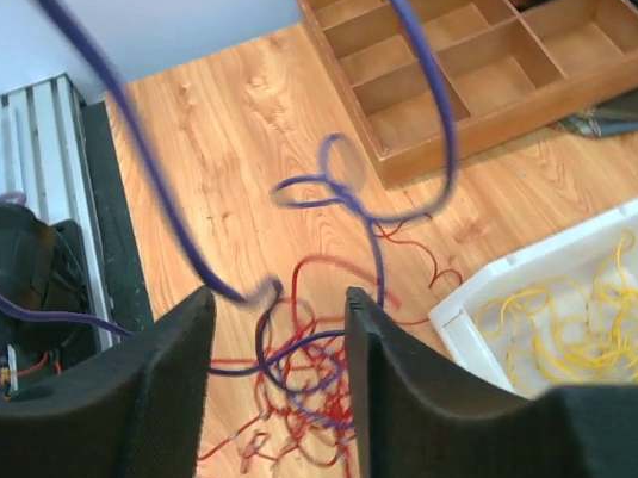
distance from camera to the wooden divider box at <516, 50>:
496mm
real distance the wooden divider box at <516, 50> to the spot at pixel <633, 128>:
127mm
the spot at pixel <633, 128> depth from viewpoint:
471mm
